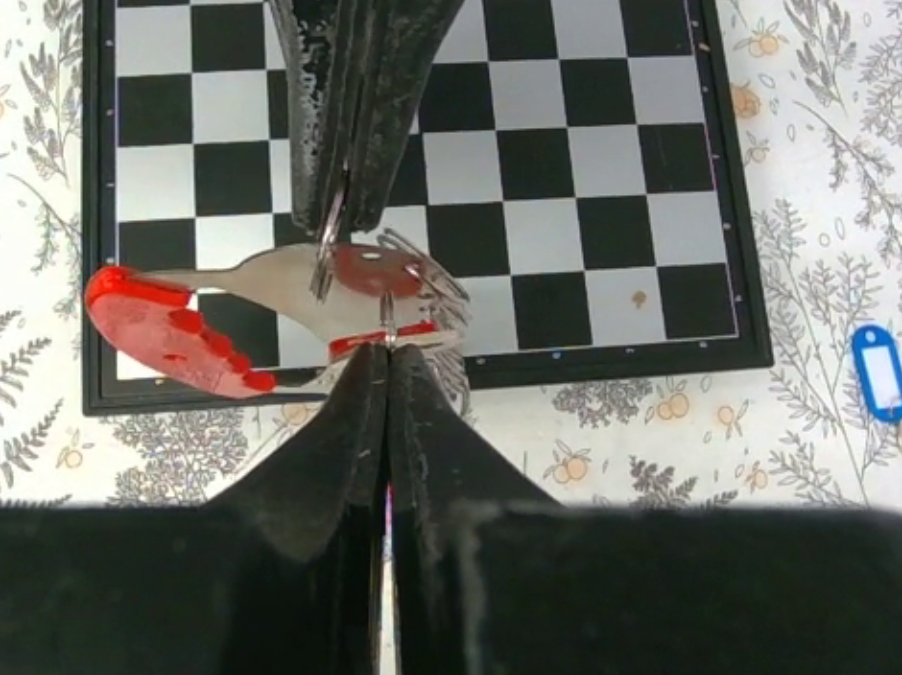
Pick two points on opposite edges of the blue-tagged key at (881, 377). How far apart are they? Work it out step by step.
Real span ≈ 4.8 cm
Edge pixels: (870, 327), (892, 422)
Span in the image = √((892 − 870)² + (422 − 327)²) = 98 px
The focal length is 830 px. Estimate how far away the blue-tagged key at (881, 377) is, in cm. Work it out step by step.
Depth = focal length × real span ÷ span in the image = 830 × 4.8 ÷ 98 = 40.7 cm
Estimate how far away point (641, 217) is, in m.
0.399
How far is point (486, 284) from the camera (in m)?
0.386
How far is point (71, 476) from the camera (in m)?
0.375
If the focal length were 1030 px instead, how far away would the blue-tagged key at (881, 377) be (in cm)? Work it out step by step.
Depth = focal length × real span ÷ span in the image = 1030 × 4.8 ÷ 98 = 50.4 cm
